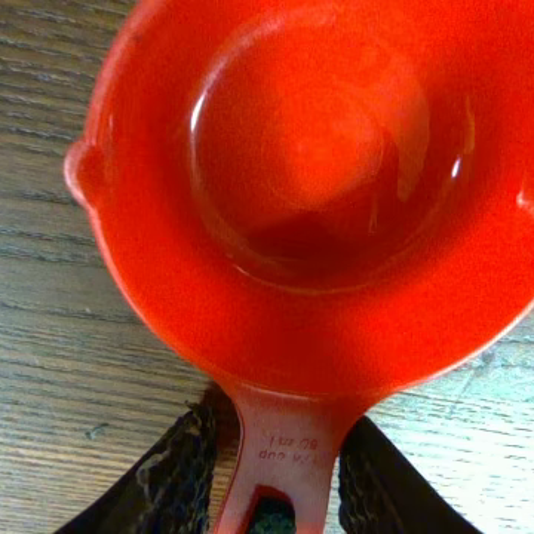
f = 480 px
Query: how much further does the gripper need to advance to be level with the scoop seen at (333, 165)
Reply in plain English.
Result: Measured along the approach axis, the fingertips are short of the scoop seen at (333, 165) by 0.011 meters.
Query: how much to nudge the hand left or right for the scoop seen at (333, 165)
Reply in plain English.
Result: Taken left-right from the claw, the scoop seen at (333, 165) is located 0.009 meters to the right.
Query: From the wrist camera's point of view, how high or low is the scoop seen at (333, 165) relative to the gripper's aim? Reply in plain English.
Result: In tool coordinates, the vertical delta from the gripper's pointing axis to the scoop seen at (333, 165) is 0.052 meters up.
